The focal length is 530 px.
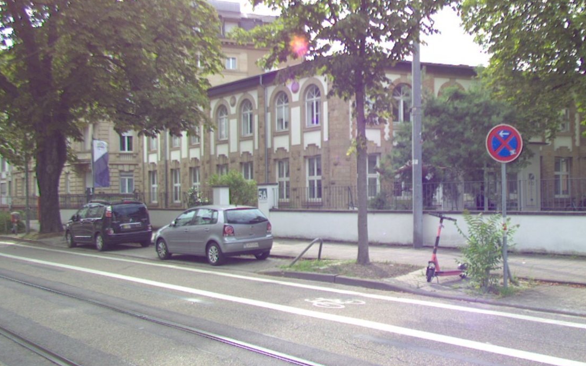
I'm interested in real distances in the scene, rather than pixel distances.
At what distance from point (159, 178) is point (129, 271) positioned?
2627 centimetres

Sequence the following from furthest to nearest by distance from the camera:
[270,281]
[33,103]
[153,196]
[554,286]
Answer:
[153,196]
[33,103]
[270,281]
[554,286]

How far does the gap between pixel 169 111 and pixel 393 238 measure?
1012 centimetres

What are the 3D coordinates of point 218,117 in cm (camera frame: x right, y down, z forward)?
(-446, -389, 3340)

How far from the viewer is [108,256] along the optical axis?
16.9 m

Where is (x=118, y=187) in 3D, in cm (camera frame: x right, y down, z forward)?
(-1516, 41, 4918)

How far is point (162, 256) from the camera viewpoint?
1513 centimetres

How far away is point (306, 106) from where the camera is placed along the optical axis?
90.0ft

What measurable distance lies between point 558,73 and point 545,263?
517 inches

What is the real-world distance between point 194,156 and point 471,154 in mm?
20326

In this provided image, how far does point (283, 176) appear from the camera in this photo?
2858cm

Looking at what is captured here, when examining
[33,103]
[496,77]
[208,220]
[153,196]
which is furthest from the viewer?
[153,196]

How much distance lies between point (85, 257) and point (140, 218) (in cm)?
247

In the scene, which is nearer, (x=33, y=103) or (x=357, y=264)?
(x=357, y=264)

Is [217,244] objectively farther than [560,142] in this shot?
No

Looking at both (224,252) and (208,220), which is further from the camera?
(208,220)

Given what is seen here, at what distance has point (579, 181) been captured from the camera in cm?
2855

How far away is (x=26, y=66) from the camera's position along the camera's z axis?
22.9 m

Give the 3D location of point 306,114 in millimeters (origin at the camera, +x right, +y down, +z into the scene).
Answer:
(737, -3388, 27419)

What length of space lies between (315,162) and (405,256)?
14.3 metres

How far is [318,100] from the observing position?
26669mm

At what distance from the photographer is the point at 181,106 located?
2040 cm

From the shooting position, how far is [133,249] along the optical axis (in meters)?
18.8
